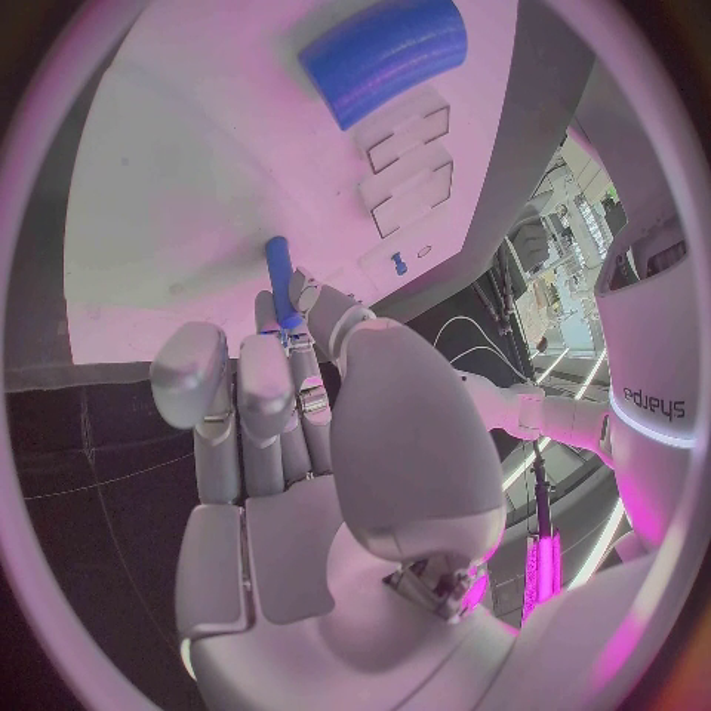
1. How much further from the lens than the point at (375, 138) is the point at (363, 224), in cm? Number only.
7.4
2. How much further from the lens than the point at (217, 206) is the point at (262, 259), in cm? Number only.
5.8
3. How much further from the lens than the point at (237, 193) is the point at (178, 314), in cm? Number only.
5.0
4. Give an estimate of the distance between the point at (363, 224) and the point at (178, 314). Measure in cm. Number only.
17.7
5. Please estimate how far the point at (262, 259) lies from the point at (375, 138). Measure in cm. Number only.
10.8
6. If you measured straight from the point at (237, 193) to the point at (397, 208) with a ruler, what would you get, in cm? Number only.
10.9
7. Estimate depth: the point at (397, 208). Measure in cm. Number only.
13.2
